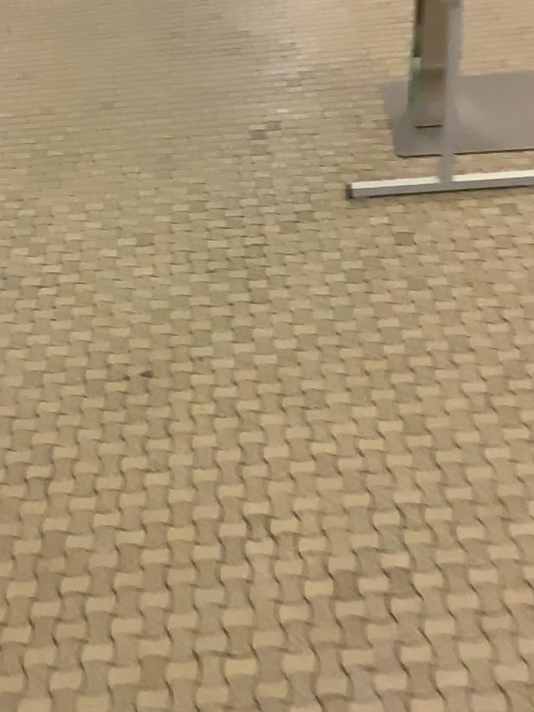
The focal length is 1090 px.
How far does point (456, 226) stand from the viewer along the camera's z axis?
2.30m

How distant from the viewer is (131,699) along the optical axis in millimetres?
1491

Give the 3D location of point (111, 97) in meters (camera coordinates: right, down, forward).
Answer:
(-0.42, -0.70, 2.87)

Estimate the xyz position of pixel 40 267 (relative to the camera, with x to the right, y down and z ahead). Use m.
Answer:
(-0.48, -0.19, 2.28)

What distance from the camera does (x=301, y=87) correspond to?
9.35 feet

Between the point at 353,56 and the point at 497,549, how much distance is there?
5.70 ft

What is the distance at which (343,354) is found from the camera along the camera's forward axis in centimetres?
201

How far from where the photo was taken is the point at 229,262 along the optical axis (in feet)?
7.39

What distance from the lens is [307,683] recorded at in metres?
1.50

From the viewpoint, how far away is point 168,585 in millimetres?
1630

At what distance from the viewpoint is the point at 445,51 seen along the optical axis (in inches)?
94.8

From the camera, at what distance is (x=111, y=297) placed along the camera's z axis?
2182mm

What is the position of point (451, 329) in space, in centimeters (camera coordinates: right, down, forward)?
(34, -5, 205)

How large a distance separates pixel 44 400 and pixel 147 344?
226 mm
